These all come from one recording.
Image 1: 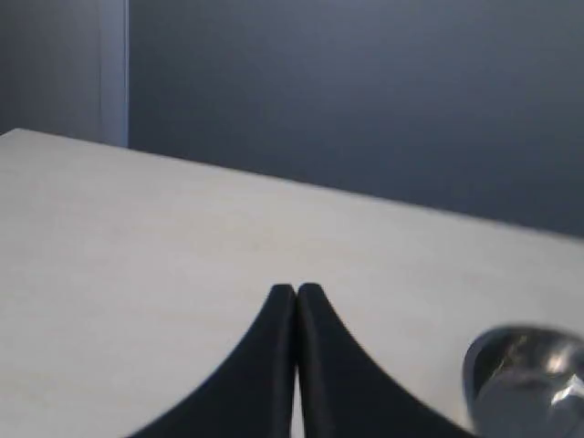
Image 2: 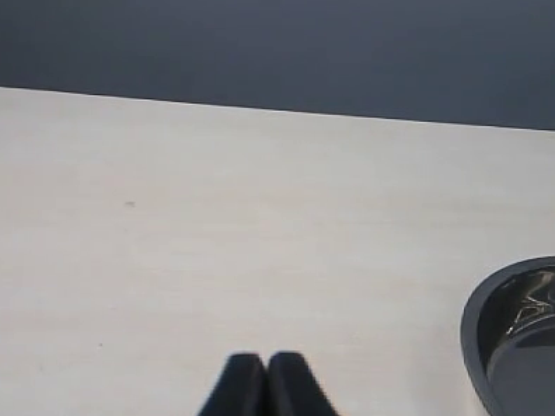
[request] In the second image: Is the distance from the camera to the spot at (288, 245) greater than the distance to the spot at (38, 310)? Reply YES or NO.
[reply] YES
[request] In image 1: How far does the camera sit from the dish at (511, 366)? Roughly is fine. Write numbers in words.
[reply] Sixteen inches
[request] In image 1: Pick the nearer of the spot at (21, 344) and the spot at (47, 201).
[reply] The spot at (21, 344)
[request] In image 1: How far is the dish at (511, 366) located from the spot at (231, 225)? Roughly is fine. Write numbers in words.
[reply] Thirteen inches
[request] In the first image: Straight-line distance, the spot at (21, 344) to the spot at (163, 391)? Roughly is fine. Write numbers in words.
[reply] Five inches
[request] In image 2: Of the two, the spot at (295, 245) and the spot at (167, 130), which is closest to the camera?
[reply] The spot at (295, 245)
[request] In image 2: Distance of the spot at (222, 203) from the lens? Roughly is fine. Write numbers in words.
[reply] Twenty-one inches
